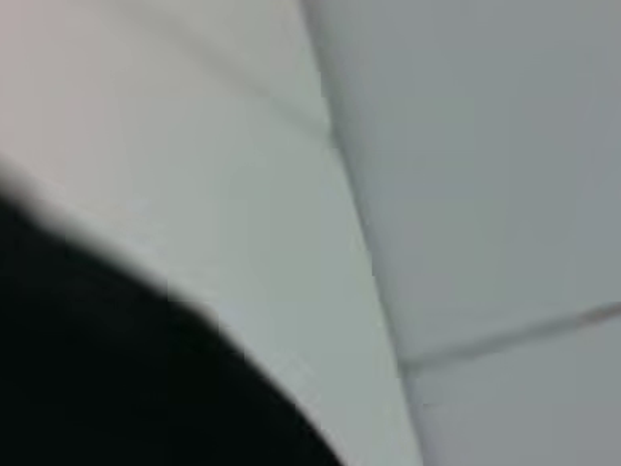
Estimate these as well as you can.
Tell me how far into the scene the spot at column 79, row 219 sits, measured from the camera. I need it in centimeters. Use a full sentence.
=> From the lens, the spot at column 79, row 219 is about 38.5 centimetres away.
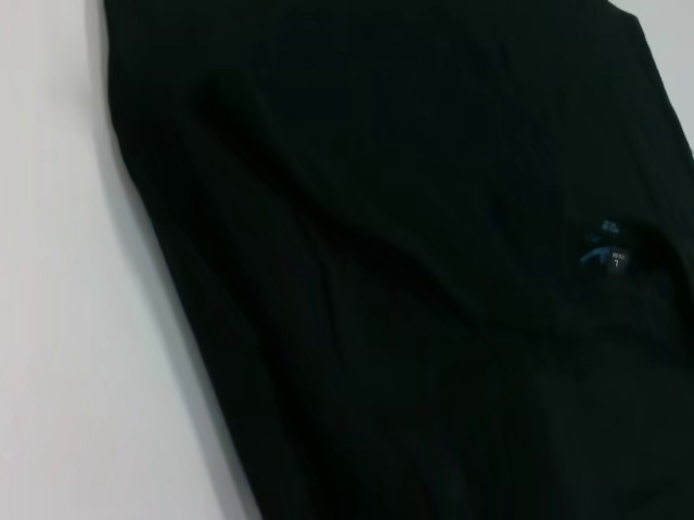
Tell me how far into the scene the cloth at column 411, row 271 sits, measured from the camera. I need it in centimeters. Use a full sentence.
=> From the lens, the cloth at column 411, row 271 is about 25.4 centimetres away.
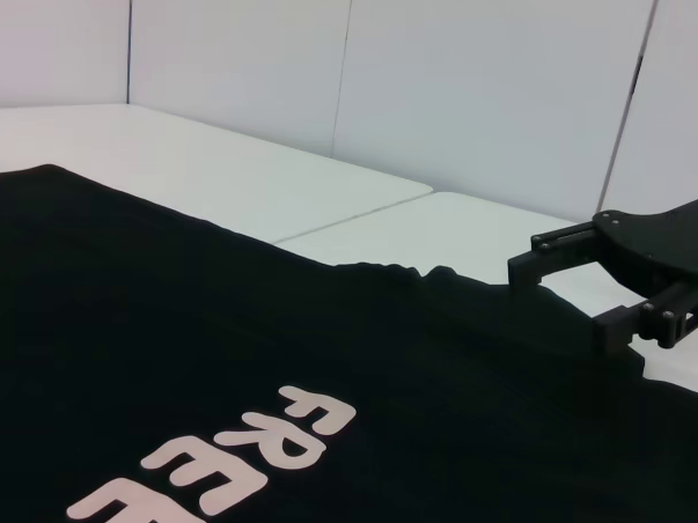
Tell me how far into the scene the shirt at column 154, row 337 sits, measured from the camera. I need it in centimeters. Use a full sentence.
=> From the lens, the shirt at column 154, row 337 is about 41.1 centimetres away.
